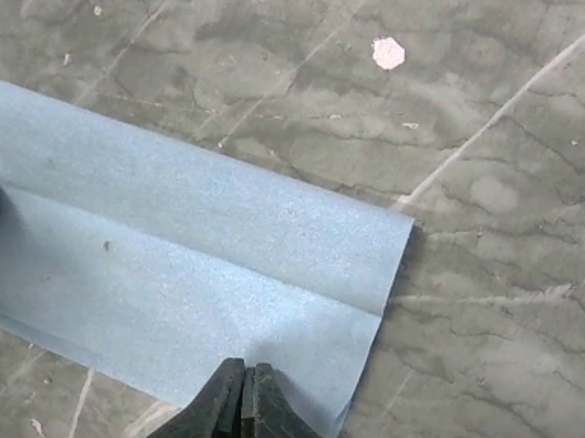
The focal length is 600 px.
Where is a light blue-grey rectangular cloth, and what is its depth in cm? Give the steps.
Pixel: (146, 255)
Endpoints: (95, 369), (172, 139)
Size in pixels = √((172 - 95)² + (369 - 139)²) = 243 px
Real size ≈ 6.7 cm
Distance = focal length × real size / size in pixels = 600 × 6.7 / 243 = 16.5 cm
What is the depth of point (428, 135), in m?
0.135
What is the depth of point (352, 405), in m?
0.149
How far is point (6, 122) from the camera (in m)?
0.163
